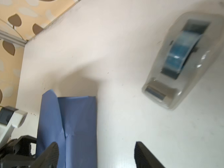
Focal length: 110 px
Query: Work out how far left or right the grey tape dispenser at <183, 60> is from the claw. No need to be exact.
Result: 10 cm right
Query: How much reach is still needed along the approach axis to get level with the grey tape dispenser at <183, 60>? No need to be exact.
Result: 7 cm
Query: For alignment with the grey tape dispenser at <183, 60>, how much vertical motion in the tool frame does the gripper need? No need to be exact.
Result: 5 cm up
